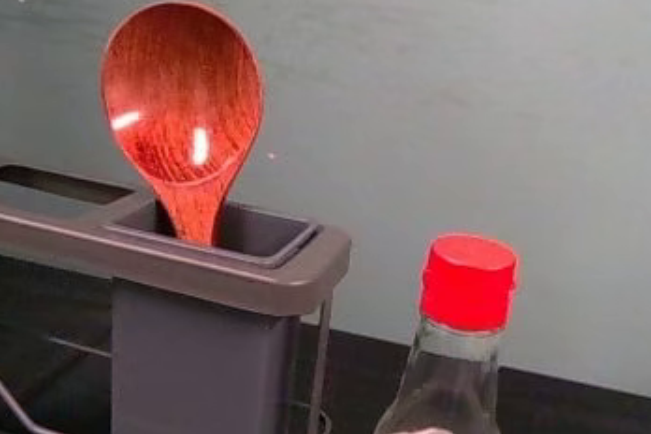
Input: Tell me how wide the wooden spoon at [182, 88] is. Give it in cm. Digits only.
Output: 6.0
